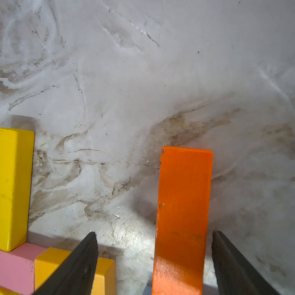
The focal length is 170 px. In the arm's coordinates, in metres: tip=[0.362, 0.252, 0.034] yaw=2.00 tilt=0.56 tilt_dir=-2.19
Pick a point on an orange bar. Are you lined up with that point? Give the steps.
Orange bar: at (183, 204)
Spot straight below the gripper: (157, 239)
Error right in the image: about 0.016 m
Error up in the image: about 0.020 m
Image right, in the arm's axes = (cos(yaw), sin(yaw)) = (cos(2.00), sin(2.00)) = (-0.416, 0.909)
Image up, in the arm's axes = (-sin(yaw), cos(yaw)) = (-0.909, -0.416)
Move = error right * image right + error up * image up = 0.016 * (-0.416, 0.909) + 0.020 * (-0.909, -0.416) = (-0.025, 0.006) m
New position = tip + move = (0.362, 0.252) + (-0.025, 0.006) = (0.337, 0.258) m
Distance to move = sqrt((-0.025)^2 + 0.006^2) = 0.026 m
Lined up (within 0.02 m)? 0.026 >= 0.02, so no
